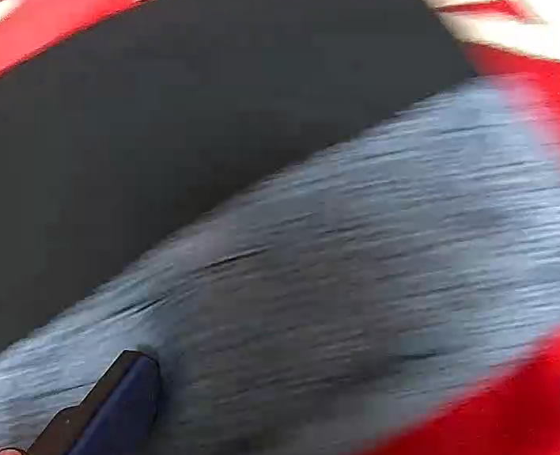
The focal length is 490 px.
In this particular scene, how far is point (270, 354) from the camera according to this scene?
116mm

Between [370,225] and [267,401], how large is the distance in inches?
2.02

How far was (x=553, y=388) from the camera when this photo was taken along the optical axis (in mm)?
107

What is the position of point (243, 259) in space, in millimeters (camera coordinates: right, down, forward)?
(-9, 8, 123)

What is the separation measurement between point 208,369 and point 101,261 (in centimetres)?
4.1

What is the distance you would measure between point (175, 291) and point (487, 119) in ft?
0.331

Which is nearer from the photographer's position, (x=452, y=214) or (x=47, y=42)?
(x=452, y=214)

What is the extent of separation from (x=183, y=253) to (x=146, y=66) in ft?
0.224

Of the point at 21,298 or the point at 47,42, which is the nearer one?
the point at 21,298

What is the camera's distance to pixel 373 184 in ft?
0.416

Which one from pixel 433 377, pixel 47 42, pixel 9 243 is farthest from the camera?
pixel 47 42

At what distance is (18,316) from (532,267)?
143 millimetres

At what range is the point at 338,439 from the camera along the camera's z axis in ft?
0.365

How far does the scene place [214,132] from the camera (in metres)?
0.138

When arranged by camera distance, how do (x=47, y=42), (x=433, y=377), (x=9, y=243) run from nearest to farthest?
(x=433, y=377), (x=9, y=243), (x=47, y=42)

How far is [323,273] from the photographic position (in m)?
0.120

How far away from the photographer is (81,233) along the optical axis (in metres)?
0.131

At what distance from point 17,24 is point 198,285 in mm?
226

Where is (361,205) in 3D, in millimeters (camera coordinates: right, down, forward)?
(21, -6, 125)

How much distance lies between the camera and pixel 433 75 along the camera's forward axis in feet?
0.459

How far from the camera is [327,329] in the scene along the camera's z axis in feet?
0.381

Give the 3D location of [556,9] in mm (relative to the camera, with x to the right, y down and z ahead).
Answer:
(115, -95, 169)
